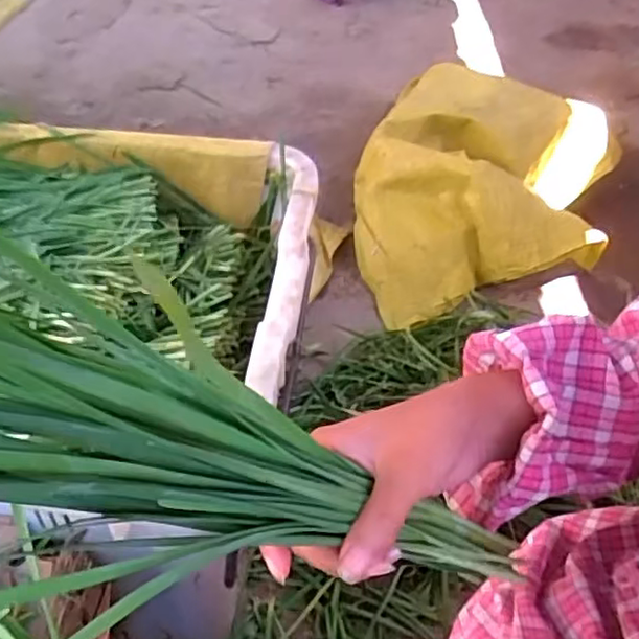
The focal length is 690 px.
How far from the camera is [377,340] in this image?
104.6 centimetres

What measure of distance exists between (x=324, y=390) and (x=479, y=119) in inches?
24.30

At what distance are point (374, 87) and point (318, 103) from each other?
0.170 m

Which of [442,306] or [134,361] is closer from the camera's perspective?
[134,361]

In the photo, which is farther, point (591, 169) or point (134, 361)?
point (591, 169)

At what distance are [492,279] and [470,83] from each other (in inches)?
16.84

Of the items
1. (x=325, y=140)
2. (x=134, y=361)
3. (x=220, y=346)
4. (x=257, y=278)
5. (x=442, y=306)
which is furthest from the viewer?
(x=325, y=140)

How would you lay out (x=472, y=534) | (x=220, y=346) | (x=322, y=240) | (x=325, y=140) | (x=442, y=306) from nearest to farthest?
(x=472, y=534) → (x=220, y=346) → (x=442, y=306) → (x=322, y=240) → (x=325, y=140)

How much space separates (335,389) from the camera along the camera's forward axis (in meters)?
0.955

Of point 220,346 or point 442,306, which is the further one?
point 442,306

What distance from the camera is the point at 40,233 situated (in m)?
0.700

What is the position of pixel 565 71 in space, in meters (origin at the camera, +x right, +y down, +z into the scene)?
(0.612, -0.617, 1.772)

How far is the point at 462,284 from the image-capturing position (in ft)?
3.806

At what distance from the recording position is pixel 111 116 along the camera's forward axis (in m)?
1.507

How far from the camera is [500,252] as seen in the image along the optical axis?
44.32 inches

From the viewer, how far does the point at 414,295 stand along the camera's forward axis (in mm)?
1149

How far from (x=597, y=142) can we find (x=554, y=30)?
75.1 centimetres

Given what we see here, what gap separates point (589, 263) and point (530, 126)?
0.917ft

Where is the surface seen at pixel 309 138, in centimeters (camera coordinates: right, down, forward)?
(-2.3, -38.5, 148.8)

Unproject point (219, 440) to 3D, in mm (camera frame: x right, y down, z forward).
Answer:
(-36, 43, 245)

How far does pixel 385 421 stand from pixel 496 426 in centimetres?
5.4

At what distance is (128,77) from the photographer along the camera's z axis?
1.665 metres

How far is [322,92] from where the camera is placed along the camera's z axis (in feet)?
5.335
